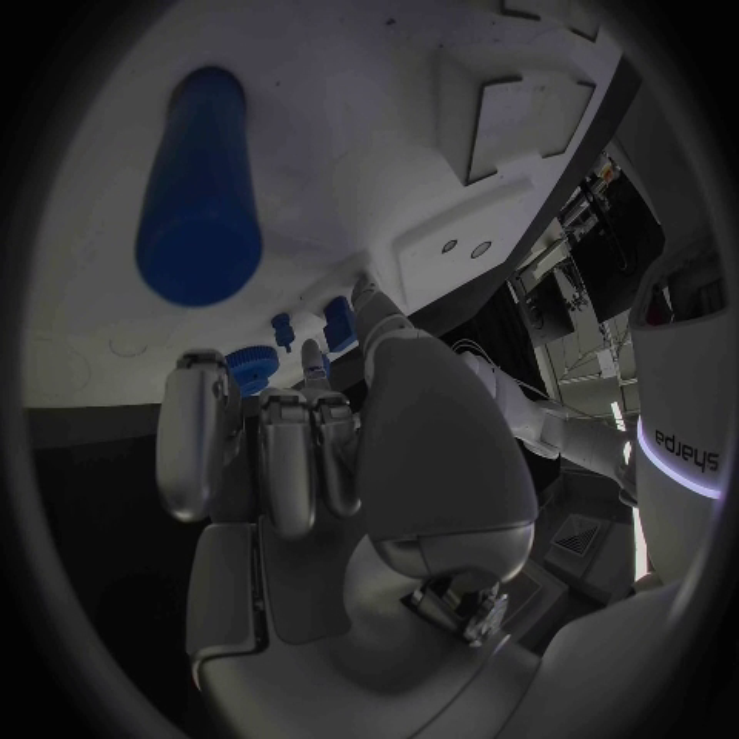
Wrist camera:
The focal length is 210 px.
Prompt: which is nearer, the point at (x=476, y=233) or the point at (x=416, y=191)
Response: the point at (x=416, y=191)

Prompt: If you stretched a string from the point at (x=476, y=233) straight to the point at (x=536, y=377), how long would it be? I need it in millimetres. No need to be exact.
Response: 1350 mm

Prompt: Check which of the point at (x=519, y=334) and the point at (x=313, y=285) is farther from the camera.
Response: the point at (x=519, y=334)

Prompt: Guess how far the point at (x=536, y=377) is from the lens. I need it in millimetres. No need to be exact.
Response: 1034 mm

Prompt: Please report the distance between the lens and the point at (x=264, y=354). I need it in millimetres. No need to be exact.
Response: 159 mm

